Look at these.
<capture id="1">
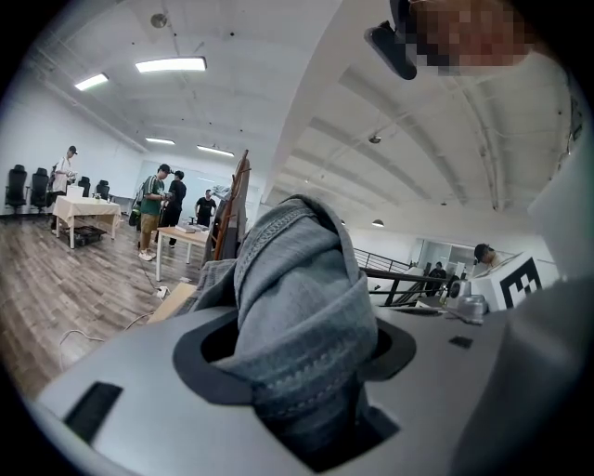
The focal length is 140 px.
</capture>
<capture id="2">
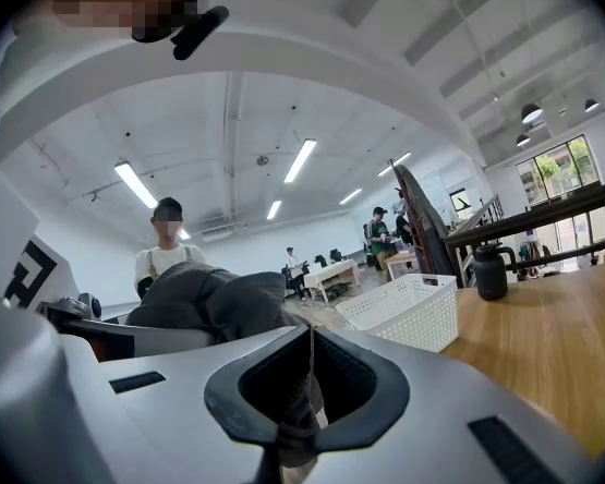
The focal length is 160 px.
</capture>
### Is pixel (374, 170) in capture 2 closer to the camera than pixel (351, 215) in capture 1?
yep

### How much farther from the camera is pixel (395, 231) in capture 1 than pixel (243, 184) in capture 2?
1.73 meters

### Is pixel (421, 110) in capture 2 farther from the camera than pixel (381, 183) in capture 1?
nope

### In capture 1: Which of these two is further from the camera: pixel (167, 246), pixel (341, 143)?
pixel (341, 143)

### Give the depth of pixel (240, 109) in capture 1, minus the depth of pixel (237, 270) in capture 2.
-2.64 meters

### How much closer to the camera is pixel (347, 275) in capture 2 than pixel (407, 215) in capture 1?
0.89 meters

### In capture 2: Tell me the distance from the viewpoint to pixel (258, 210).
5.51 meters

